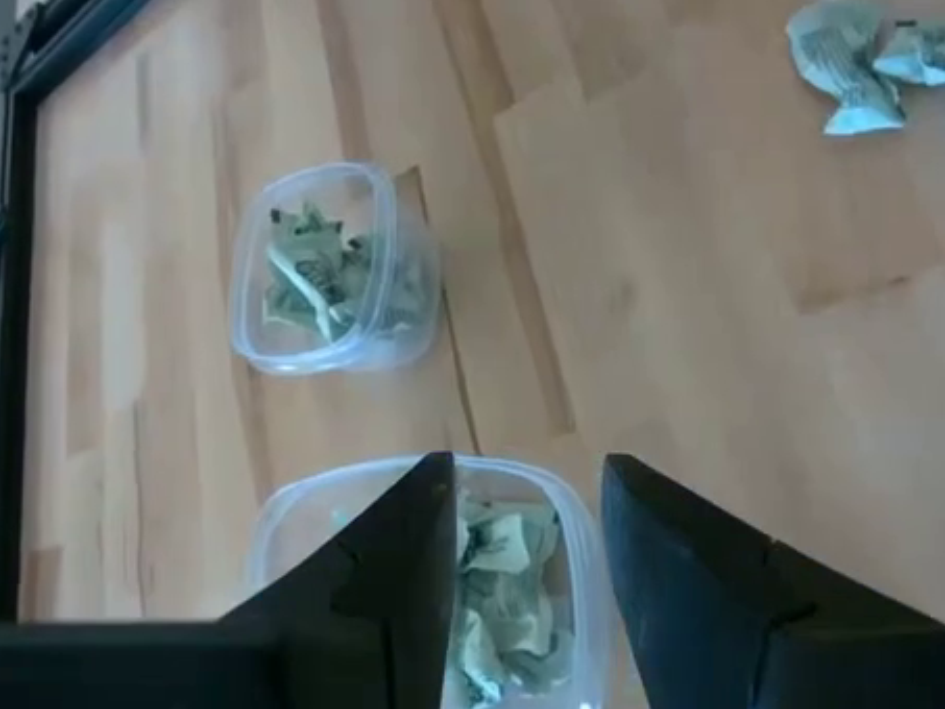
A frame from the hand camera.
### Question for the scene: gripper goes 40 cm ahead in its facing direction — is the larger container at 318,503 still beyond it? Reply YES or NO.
NO

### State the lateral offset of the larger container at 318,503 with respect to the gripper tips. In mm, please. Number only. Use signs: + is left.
+83

